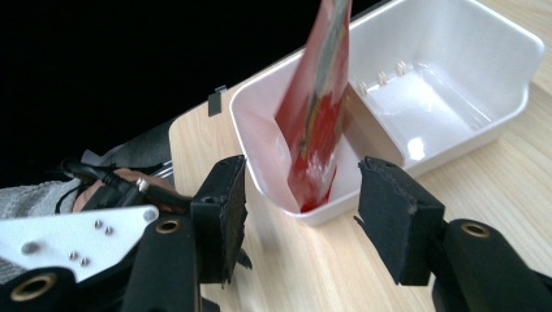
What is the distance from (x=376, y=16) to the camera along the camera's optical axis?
28.0 centimetres

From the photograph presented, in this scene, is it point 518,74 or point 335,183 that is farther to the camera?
point 335,183

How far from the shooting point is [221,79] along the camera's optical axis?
1227 mm

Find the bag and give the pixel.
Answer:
(319, 98)

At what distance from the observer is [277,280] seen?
277 mm

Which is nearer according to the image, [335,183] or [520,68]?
[520,68]

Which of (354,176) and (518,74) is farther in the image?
(354,176)

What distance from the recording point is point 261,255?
29.6 centimetres

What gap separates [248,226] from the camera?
31.8 cm

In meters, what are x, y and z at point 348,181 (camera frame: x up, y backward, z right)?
(-0.027, -0.303, 0.078)

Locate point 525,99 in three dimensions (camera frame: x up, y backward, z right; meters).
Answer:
(0.045, -0.224, 0.199)

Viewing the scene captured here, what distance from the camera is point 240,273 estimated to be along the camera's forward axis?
29.5 centimetres

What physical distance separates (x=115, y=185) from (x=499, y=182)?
1.035 ft

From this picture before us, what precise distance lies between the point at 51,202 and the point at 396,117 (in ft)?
1.22

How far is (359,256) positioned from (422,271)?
0.660ft

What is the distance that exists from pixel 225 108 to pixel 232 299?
0.26 metres

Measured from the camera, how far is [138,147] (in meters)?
1.39

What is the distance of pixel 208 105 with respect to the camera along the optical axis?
445 mm
